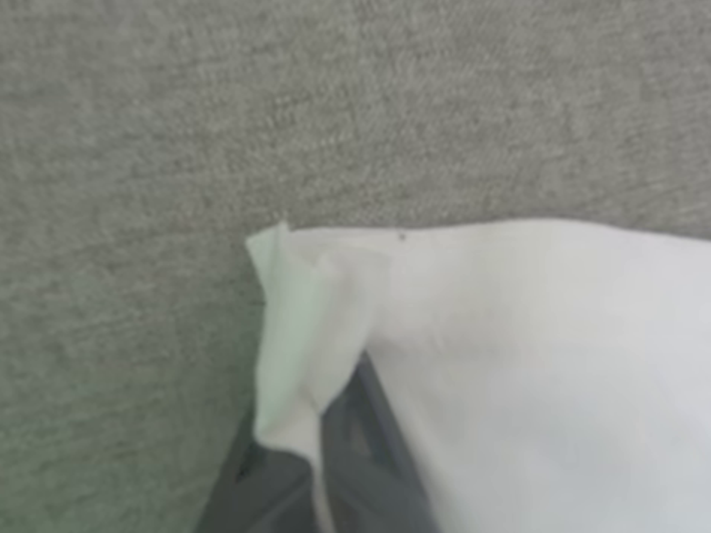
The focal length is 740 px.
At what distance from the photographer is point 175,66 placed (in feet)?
0.330

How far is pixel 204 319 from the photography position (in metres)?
0.097

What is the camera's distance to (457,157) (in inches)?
4.26

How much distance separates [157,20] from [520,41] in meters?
0.053

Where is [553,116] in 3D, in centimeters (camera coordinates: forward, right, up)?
(11.3, 3.0, 2.3)

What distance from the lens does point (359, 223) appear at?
103 mm

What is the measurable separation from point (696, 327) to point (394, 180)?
0.167ft

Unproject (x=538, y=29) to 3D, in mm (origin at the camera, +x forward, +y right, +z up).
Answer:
(114, 28, 36)

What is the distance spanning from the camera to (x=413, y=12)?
0.360ft

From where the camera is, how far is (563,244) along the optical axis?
0.107 m

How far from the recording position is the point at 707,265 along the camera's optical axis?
0.114 meters

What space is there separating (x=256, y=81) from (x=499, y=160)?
0.121 ft

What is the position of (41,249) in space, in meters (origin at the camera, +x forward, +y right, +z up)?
(0.094, -0.040, 0.002)

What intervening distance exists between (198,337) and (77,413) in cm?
1.8

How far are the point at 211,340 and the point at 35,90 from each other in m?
0.040

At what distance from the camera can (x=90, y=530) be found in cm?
9.1

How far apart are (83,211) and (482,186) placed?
5.6cm

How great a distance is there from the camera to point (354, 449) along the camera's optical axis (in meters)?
0.081
